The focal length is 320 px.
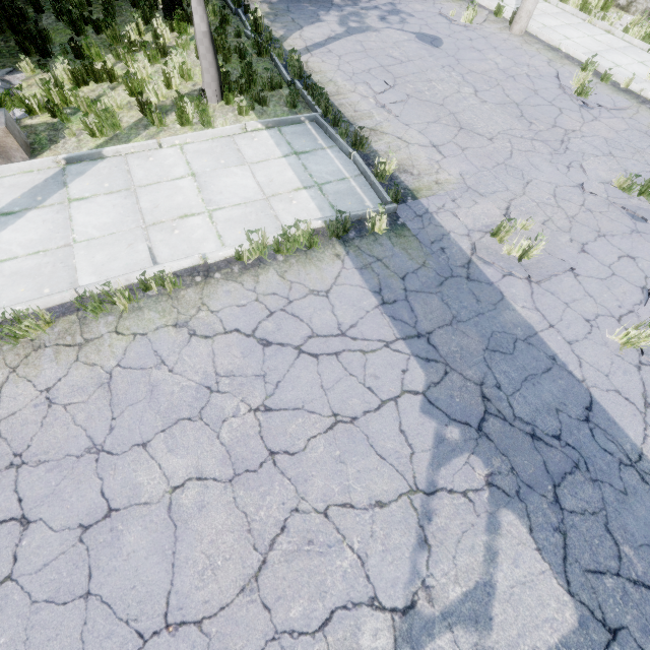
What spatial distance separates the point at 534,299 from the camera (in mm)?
4945

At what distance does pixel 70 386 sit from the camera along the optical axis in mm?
3768

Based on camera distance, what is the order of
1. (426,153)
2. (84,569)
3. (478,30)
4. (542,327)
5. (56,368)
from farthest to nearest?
(478,30) → (426,153) → (542,327) → (56,368) → (84,569)

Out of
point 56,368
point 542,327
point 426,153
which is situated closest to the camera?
point 56,368

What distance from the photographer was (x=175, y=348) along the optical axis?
410cm

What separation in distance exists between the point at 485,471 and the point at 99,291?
5344mm

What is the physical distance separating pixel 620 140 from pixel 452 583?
9879 millimetres

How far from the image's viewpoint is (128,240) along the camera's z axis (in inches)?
193

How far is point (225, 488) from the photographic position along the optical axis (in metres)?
3.36

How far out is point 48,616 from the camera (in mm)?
2768

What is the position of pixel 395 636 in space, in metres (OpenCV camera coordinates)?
(0.62, 2.75, 2.87)

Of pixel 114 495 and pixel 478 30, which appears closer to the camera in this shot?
pixel 114 495

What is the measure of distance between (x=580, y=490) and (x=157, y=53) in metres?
11.8

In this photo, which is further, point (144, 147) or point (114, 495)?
point (144, 147)

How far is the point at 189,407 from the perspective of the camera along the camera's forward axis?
147 inches

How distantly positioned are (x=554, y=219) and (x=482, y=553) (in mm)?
5625

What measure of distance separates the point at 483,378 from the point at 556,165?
18.4 feet

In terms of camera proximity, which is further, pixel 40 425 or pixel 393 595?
pixel 40 425

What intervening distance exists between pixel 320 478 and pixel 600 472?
3205 mm

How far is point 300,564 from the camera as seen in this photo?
3.08 meters

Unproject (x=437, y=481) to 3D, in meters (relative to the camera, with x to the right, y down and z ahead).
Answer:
(1.22, 1.71, 3.53)

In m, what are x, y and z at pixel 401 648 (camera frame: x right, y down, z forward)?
(0.67, 2.82, 2.83)

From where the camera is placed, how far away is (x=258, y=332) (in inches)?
169
